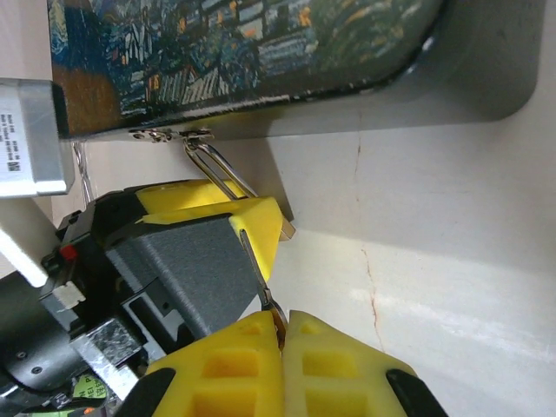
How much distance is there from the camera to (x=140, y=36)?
12.1 cm

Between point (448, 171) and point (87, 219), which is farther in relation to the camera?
point (87, 219)

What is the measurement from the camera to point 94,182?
1.461ft

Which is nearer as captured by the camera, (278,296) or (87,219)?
(87,219)

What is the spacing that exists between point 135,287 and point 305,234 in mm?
93

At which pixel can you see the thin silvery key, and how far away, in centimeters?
(256, 269), 14.0 centimeters

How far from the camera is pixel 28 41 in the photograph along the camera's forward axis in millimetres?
633

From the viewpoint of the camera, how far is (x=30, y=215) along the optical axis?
14.7 centimetres

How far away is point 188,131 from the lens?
5.31 inches

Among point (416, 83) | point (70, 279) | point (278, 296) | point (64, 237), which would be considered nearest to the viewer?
point (416, 83)

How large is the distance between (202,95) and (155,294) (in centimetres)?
7.8

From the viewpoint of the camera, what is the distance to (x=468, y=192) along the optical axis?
12.6cm

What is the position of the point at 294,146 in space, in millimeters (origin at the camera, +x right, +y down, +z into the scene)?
(10, -33, 187)

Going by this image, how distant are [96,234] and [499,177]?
0.161 m

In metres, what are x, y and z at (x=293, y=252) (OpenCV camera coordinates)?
(0.010, 0.026, 0.195)

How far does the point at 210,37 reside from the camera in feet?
0.295

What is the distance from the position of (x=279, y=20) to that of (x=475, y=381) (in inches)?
5.67

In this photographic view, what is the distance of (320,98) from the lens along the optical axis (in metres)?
0.067
